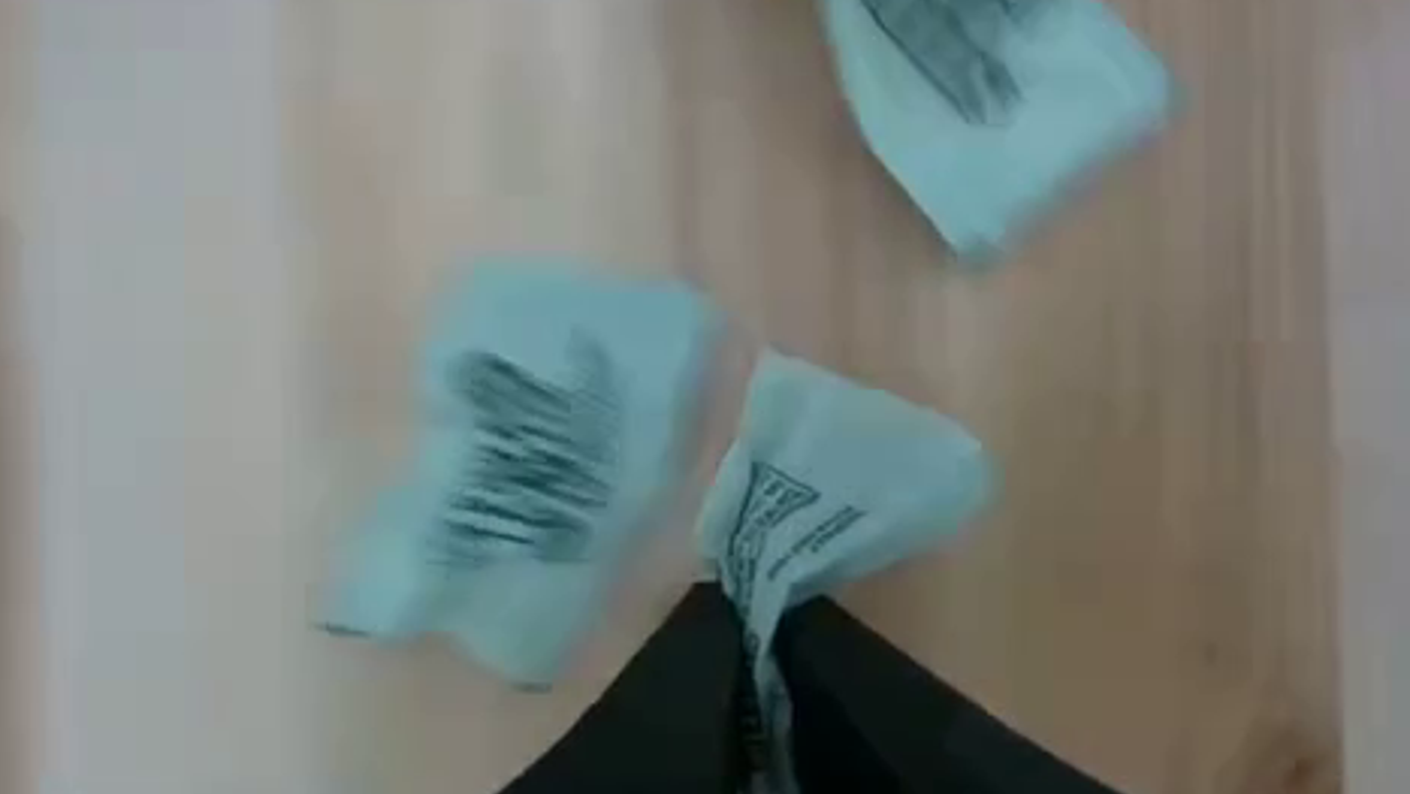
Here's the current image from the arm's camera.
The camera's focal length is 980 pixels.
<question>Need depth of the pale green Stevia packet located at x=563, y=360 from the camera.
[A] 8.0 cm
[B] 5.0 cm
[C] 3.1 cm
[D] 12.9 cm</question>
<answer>D</answer>
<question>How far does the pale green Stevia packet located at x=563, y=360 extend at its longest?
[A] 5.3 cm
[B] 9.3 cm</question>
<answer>A</answer>
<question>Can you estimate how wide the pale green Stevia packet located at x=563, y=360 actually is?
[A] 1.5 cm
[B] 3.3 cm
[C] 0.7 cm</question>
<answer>B</answer>
